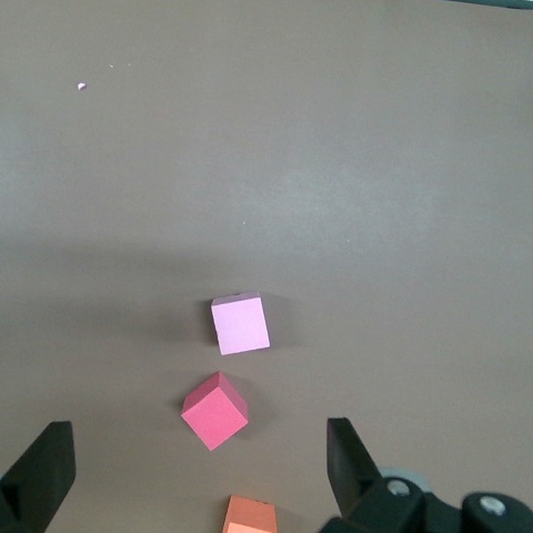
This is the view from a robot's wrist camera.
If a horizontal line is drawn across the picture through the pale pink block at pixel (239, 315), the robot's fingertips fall below it.
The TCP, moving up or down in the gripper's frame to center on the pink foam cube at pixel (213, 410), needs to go 15 cm down.
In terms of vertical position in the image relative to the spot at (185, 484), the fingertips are further up.
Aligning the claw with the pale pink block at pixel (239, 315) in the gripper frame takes 2 cm right and 4 cm down.
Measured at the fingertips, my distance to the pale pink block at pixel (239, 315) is 35 cm.
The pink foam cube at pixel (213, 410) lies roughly 37 cm from the fingertips.
